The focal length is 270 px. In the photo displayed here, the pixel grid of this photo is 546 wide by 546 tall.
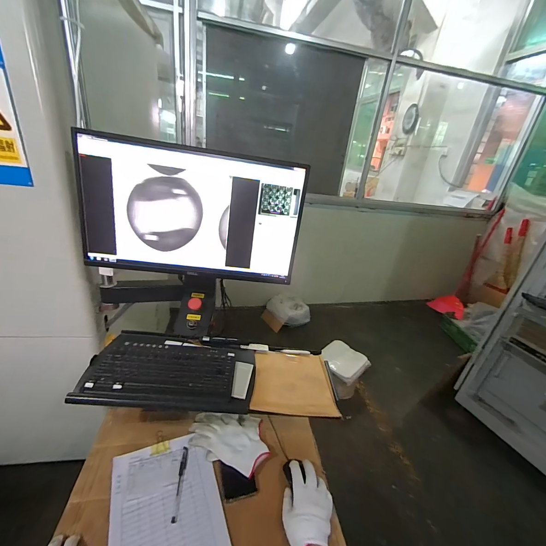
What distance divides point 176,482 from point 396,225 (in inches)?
102.61

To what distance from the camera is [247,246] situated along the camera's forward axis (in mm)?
721

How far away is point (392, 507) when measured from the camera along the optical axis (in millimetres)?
1273

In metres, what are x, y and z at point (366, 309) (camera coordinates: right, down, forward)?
(0.911, 0.358, 2.609)

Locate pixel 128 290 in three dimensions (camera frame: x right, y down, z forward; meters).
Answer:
(-0.481, 0.058, 0.890)

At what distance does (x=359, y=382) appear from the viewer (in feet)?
5.661

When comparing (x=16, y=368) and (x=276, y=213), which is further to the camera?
(x=16, y=368)

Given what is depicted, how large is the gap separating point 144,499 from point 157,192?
0.682 metres

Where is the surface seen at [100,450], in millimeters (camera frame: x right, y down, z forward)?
(-414, 425, 641)

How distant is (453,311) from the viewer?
2.369m

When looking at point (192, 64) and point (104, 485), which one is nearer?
point (104, 485)

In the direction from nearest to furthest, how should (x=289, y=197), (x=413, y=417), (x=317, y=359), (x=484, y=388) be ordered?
(x=289, y=197), (x=317, y=359), (x=484, y=388), (x=413, y=417)

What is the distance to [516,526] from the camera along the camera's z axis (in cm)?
140.1

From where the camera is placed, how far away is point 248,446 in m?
0.665

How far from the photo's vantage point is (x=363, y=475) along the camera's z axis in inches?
56.28

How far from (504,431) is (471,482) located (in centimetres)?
50.7

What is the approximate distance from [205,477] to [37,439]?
101.3 cm

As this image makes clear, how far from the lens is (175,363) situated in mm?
655

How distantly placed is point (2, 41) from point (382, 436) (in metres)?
1.990

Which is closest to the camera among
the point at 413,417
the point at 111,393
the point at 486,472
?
the point at 111,393

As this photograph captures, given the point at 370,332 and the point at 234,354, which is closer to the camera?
the point at 234,354

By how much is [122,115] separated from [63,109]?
2.096 ft

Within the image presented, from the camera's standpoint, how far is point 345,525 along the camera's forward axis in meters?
1.383
